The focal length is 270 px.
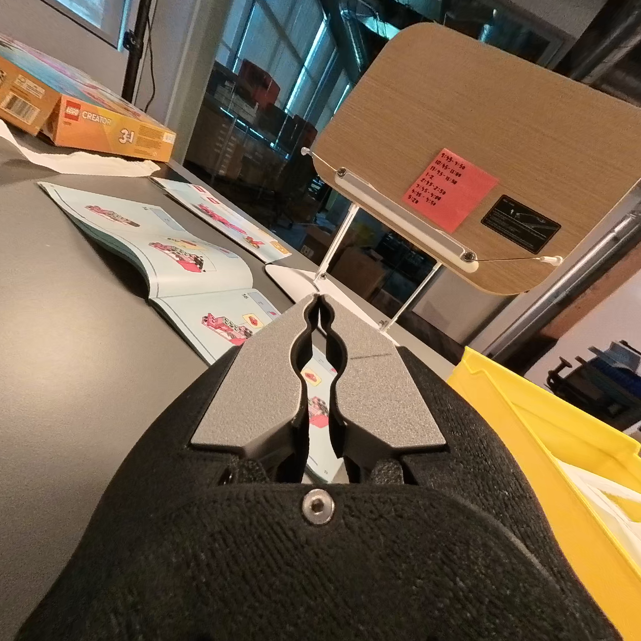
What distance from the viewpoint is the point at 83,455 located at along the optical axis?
0.12 metres

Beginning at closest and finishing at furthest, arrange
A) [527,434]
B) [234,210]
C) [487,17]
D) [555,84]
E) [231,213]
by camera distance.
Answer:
[527,434]
[555,84]
[231,213]
[234,210]
[487,17]

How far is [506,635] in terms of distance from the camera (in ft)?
0.12

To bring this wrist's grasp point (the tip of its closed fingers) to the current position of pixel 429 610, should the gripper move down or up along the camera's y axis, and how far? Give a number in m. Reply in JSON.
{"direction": "down", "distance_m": 0.055}

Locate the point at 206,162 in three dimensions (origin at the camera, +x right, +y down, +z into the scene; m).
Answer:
(-1.426, -1.978, 3.365)

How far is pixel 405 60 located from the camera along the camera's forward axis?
0.35m

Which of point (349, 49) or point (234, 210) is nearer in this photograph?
point (234, 210)

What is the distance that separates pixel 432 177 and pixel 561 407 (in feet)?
0.94

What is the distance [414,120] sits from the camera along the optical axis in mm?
345

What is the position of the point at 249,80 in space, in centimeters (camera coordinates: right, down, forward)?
(-87.7, -296.5, 332.4)

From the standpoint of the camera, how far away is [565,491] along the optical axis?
0.13 m

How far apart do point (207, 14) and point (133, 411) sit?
3934 millimetres

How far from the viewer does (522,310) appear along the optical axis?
3.50 m

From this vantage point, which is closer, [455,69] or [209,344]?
[209,344]

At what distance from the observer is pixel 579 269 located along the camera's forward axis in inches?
131.28

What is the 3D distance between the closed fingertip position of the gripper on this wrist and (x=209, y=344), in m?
0.11

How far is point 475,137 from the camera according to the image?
12.70 inches

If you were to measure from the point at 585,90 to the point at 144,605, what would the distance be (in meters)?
0.50

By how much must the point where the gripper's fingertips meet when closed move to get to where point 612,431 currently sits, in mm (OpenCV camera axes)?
(281, 121, 105)

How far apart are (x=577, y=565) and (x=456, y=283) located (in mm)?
4059

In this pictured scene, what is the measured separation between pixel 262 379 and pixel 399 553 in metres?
0.05

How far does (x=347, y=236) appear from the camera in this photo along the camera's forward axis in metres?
3.16

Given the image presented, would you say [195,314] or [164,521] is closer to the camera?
[164,521]

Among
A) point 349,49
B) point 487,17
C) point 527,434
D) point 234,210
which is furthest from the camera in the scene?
point 349,49

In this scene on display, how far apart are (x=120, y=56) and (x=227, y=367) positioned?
12.864ft

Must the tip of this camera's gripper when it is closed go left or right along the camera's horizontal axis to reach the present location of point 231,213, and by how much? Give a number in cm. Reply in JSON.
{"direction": "left", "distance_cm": 17.0}

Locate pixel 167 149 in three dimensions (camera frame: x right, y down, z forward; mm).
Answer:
(-307, -343, 539)
